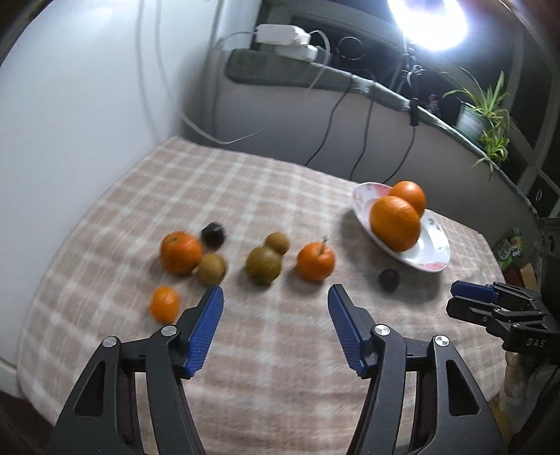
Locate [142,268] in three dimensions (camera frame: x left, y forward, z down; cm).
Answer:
(12.5, 17.1, 3.3)

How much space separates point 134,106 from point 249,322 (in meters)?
0.33

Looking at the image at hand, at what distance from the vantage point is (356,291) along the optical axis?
20.7 centimetres

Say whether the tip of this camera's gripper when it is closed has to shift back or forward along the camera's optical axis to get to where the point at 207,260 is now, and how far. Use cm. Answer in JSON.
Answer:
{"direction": "forward", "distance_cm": 4.0}

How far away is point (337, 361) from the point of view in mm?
150

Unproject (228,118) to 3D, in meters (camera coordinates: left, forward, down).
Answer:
(0.118, 0.467, -0.282)

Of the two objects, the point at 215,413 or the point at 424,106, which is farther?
the point at 424,106

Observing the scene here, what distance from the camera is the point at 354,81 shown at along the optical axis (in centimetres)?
35.7

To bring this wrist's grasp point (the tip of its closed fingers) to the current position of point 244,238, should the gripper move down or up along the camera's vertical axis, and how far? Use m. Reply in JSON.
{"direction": "up", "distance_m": 0.029}

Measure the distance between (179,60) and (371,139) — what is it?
0.45 meters

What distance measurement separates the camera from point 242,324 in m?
0.16

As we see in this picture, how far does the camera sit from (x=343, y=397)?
12.6 centimetres

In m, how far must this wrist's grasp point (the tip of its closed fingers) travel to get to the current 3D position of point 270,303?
0.06

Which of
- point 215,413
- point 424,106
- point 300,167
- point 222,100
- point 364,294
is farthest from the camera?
point 424,106

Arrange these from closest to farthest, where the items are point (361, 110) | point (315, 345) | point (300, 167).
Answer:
point (315, 345), point (300, 167), point (361, 110)

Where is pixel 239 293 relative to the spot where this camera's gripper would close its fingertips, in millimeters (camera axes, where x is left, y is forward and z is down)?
(32, 50, 18)

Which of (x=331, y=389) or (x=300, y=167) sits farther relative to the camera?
(x=300, y=167)

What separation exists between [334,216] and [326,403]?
0.758 feet

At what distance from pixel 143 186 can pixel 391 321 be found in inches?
13.57

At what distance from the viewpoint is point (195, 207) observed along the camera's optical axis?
0.25m

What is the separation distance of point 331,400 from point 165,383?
0.14m

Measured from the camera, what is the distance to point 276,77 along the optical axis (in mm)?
380

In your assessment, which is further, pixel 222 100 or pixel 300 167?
pixel 222 100

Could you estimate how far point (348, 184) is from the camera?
371 mm

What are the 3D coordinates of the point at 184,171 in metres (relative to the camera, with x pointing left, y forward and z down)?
(0.139, 0.295, -0.093)

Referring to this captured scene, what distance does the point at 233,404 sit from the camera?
11.2 cm

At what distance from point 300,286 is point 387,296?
103mm
